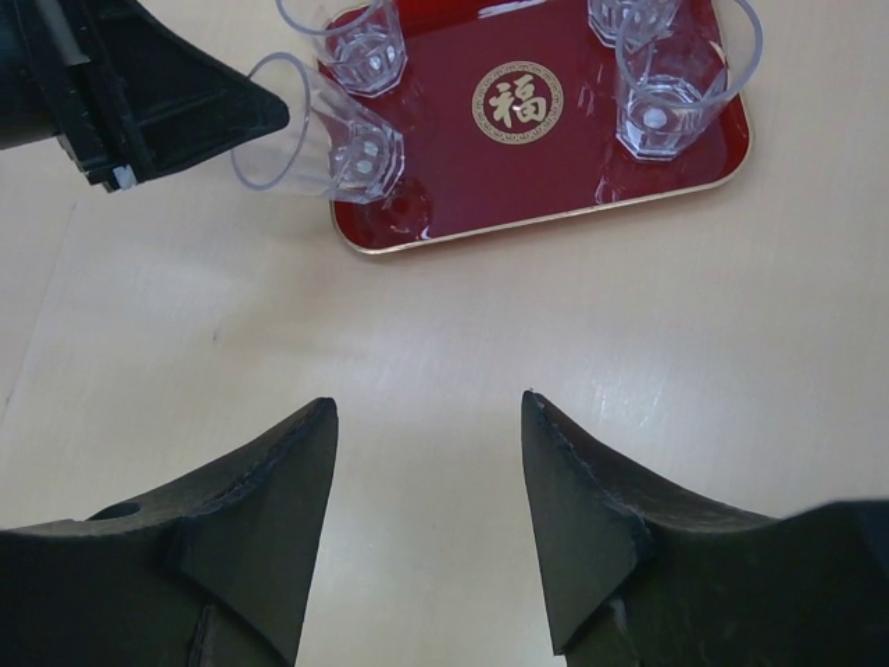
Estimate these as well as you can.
The straight-line distance between the gripper tips and the red tray @ x=479, y=174 is 22 cm.
